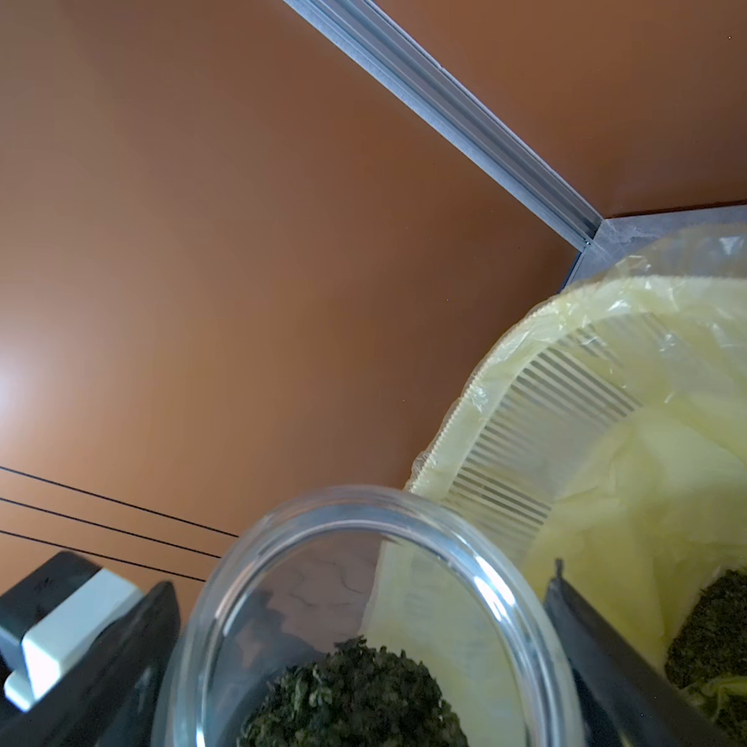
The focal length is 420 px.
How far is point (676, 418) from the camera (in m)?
0.235
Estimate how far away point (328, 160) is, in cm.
54.4
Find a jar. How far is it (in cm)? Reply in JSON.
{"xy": [362, 561], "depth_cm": 9.9}
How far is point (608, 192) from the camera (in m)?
0.594
